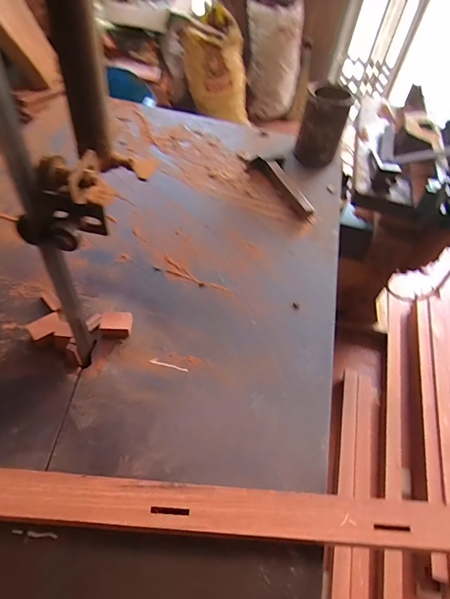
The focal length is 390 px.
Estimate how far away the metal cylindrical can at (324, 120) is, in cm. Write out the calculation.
Opposite edges: (332, 83), (312, 169)
Real size ≈ 23.5 cm
Apparent size = √((332 - 312)² + (169 - 83)²) = 88 px
Distance = focal length · real size / apparent size = 390 · 23.5 / 88 = 104.1 cm
